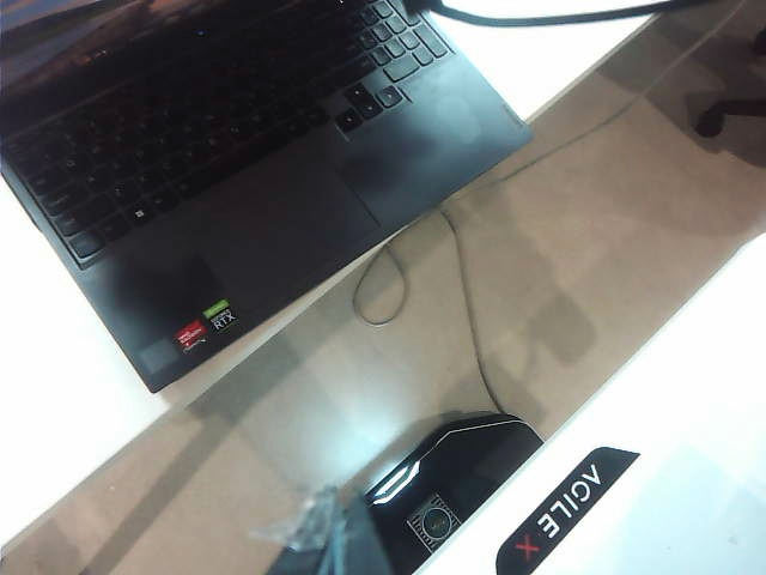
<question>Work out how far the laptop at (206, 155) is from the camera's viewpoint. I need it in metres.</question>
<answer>0.410</answer>
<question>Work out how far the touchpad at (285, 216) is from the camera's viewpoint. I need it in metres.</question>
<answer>0.404</answer>
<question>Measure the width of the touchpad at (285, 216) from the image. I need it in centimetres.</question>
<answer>11.8</answer>
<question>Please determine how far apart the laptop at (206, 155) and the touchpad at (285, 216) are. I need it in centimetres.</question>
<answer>7.6</answer>
